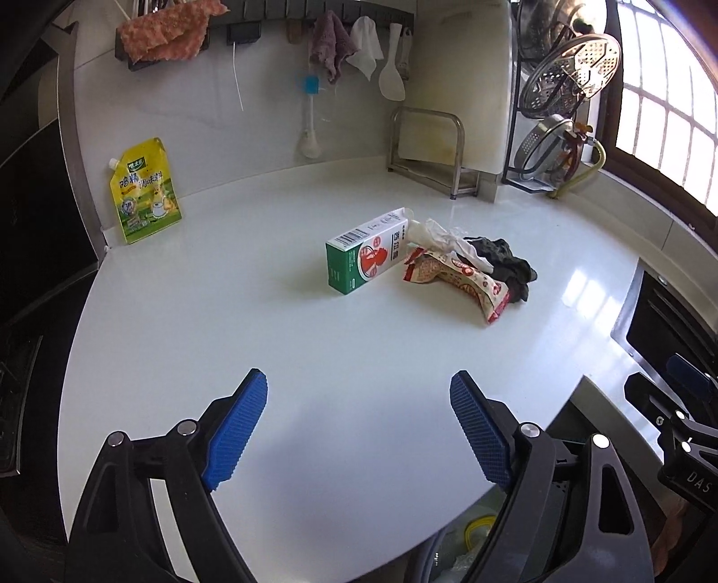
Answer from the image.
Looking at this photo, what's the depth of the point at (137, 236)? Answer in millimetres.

about 380 mm

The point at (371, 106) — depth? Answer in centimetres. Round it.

about 50 cm

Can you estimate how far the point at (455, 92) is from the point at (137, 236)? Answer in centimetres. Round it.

about 65 cm

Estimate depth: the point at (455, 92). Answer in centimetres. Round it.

about 39 cm

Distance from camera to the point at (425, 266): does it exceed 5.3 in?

yes

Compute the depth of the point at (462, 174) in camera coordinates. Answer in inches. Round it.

about 19 in

